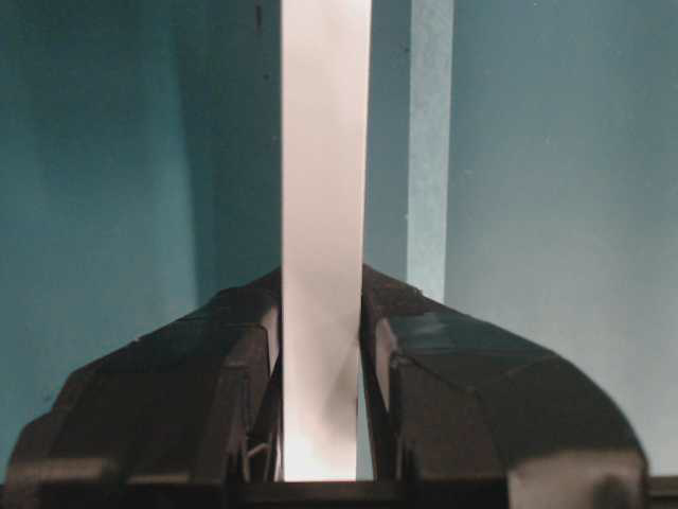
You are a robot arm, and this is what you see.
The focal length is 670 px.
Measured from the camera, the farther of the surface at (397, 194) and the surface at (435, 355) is the surface at (397, 194).
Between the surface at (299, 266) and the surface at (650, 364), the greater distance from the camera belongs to the surface at (650, 364).
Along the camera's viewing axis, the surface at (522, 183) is 18.5 cm out.
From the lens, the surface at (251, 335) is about 9.8 cm away.
